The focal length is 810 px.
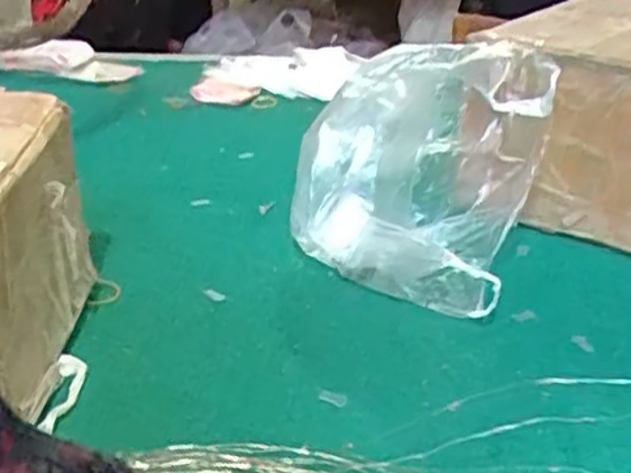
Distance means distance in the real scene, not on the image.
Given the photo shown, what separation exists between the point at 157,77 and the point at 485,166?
23.20 inches

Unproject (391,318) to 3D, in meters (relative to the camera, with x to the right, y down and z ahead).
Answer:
(0.053, 0.058, 0.572)

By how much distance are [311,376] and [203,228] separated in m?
0.241

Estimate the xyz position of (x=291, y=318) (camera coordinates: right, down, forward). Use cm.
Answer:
(-1.7, 5.8, 57.5)

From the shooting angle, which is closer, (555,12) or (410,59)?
(410,59)

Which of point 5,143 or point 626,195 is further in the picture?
point 626,195

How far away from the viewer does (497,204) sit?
631 millimetres

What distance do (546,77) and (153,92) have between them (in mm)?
629

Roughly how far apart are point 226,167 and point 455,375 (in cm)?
39.9

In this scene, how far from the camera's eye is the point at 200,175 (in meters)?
0.817

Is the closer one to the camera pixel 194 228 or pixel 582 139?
pixel 582 139

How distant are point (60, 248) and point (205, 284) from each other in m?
0.128

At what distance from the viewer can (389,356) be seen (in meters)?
0.529

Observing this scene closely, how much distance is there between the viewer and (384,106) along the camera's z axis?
2.002 ft

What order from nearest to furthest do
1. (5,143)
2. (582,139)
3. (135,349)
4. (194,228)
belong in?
1. (5,143)
2. (135,349)
3. (582,139)
4. (194,228)

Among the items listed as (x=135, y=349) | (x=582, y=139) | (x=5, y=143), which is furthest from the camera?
(x=582, y=139)

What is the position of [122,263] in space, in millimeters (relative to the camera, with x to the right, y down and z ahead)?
(-153, 21, 642)

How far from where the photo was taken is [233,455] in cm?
43.9

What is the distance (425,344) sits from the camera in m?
0.540

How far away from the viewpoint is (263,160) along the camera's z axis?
82.5 centimetres

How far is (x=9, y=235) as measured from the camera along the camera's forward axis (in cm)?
44.2

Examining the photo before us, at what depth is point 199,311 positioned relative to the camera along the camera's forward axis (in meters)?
0.584

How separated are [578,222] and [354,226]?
0.183 m
